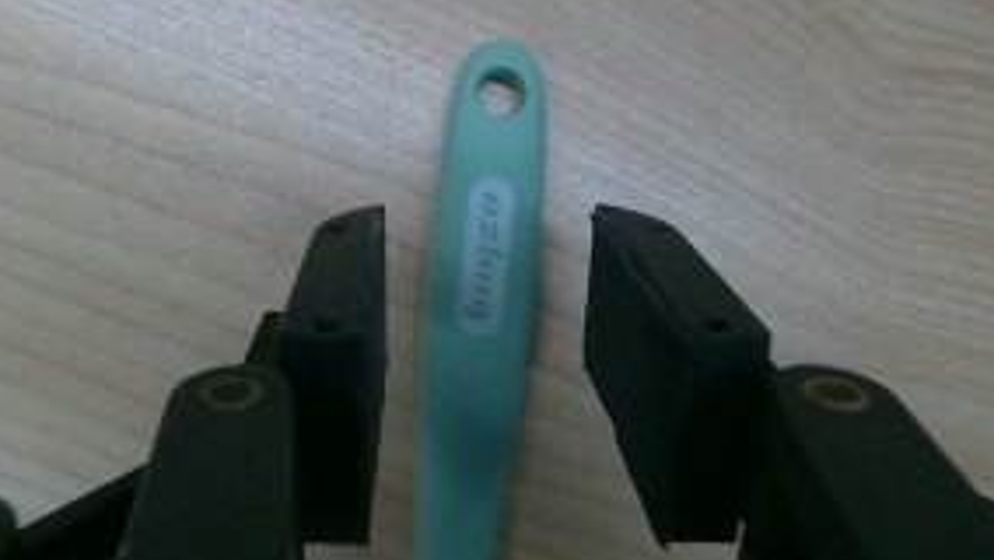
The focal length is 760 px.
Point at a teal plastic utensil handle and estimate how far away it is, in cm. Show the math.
Pixel: (491, 187)
Edge pixels: (426, 337), (530, 346)
Size in pixels = √((530 - 426)² + (346 - 337)²) = 104 px
True size ≈ 1.7 cm
Depth = focal length × true size / size in pixels = 760 × 1.7 / 104 = 12.4 cm
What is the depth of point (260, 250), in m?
0.127
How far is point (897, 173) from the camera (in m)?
0.128
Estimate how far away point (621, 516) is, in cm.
12.8
